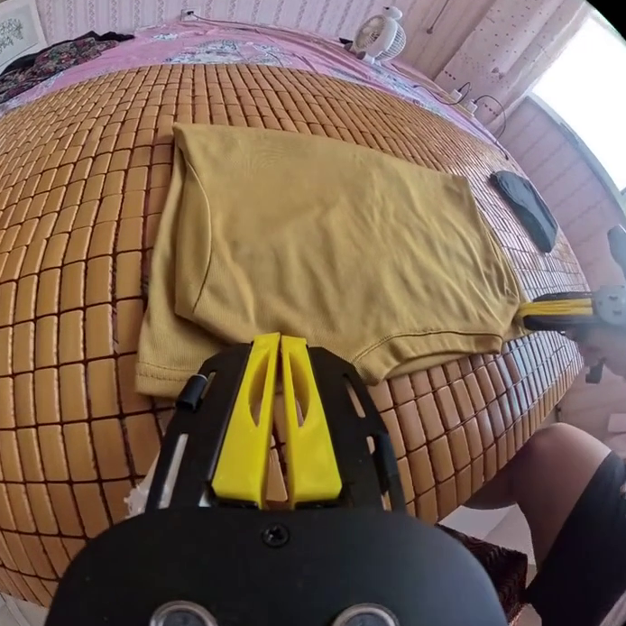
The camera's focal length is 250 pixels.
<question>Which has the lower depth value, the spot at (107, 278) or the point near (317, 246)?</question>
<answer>the spot at (107, 278)</answer>
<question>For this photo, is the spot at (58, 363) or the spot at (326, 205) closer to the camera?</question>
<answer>The spot at (58, 363) sits closer.</answer>
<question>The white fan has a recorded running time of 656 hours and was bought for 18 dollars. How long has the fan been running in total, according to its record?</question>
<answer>The fan has a recorded running time of 656 hours.</answer>
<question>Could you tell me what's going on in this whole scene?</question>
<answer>A mustard-yellow garment is spread out on a brown tiled mat, with a black gripper with yellow fingers in front and a similar one at the garment's right edge. A person's bent knee shows at the lower right, and a dark folded cloth lies on the mat nearby. Behind the mat are pink bedding, a white fan and a bright window.</answer>
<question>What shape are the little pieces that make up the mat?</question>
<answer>They are small rectangles with slightly rounded corners.</answer>
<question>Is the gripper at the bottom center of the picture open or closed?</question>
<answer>Almost fully closed</answer>
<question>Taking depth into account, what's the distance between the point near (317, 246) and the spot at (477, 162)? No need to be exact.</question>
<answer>Roughly 86 centimetres.</answer>
